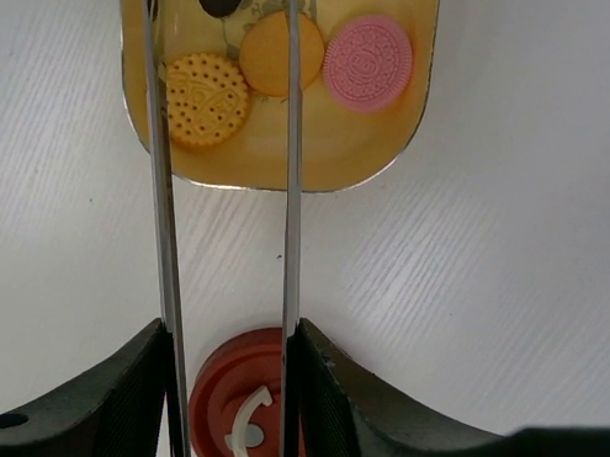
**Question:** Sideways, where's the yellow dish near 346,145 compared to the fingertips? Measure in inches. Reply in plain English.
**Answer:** To be in line with the yellow dish, the fingertips should slide 2.3 in right.

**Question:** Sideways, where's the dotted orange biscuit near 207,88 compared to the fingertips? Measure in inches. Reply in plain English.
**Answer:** To be in line with the dotted orange biscuit near 207,88, the fingertips should slide 0.5 in left.

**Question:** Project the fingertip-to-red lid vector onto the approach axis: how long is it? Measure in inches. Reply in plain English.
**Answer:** The remaining forward travel before the fingers are even with the red lid is 2.3 in.

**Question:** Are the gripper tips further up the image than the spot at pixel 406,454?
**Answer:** Yes.

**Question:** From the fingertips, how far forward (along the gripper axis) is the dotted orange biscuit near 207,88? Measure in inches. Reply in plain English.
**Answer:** The forward distance from the fingertips along the approach axis to the dotted orange biscuit near 207,88 is 5.6 in.

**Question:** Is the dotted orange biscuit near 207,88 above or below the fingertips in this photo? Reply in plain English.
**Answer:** The dotted orange biscuit near 207,88 appears above the fingertips in the photo.

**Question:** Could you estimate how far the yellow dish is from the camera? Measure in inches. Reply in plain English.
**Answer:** The distance from the camera to the yellow dish is 9.7 in.

